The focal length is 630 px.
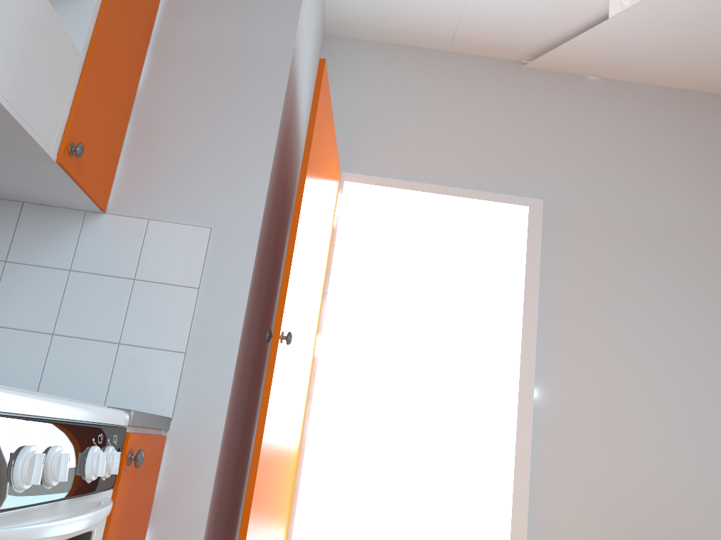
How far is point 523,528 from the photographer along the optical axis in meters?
2.51

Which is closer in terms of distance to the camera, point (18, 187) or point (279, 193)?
point (18, 187)

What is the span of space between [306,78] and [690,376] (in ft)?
6.76

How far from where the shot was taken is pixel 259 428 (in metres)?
1.69

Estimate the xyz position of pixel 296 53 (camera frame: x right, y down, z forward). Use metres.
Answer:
(-0.22, -0.74, 2.13)

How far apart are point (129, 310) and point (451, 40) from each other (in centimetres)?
208

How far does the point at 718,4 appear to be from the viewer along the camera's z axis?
2581 millimetres

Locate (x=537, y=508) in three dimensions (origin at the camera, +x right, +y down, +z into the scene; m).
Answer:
(0.71, 0.96, 2.57)

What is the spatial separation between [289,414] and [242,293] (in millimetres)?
538

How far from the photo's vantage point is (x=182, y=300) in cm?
178

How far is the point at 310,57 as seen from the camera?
2.59m

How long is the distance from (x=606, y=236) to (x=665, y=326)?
0.47m

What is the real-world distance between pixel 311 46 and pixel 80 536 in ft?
6.61

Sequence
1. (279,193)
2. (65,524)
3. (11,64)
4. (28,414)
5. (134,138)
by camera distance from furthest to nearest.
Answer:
(279,193) → (134,138) → (11,64) → (65,524) → (28,414)

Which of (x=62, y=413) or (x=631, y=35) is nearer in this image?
(x=62, y=413)

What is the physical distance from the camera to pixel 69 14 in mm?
1582

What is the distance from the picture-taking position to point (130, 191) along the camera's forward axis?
73.3 inches

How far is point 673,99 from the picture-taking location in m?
3.13

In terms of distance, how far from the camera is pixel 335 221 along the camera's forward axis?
111 inches

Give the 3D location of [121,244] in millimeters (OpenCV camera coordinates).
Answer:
(-694, -76, 1811)

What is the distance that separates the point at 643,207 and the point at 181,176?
2.14 m

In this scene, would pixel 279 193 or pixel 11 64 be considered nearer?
pixel 11 64

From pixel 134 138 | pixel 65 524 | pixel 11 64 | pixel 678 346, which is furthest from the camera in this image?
pixel 678 346
